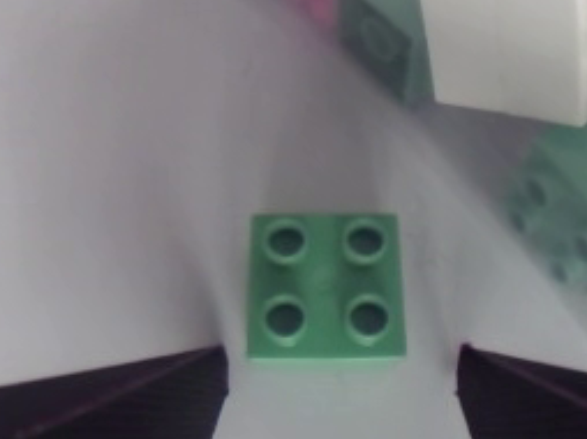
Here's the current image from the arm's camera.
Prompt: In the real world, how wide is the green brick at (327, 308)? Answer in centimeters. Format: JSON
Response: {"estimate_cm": 3.0}

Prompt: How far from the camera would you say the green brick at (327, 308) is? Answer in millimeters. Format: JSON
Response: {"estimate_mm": 100}

